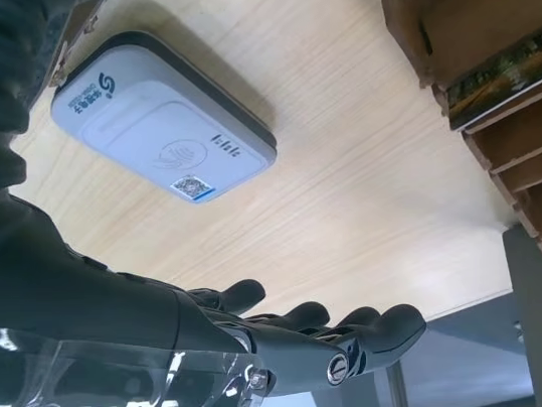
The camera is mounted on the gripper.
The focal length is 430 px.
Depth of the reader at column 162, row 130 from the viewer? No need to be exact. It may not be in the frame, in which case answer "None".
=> Approx. 26 centimeters
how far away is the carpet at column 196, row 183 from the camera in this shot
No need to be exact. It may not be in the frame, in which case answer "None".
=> None
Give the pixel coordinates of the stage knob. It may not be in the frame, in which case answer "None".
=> None
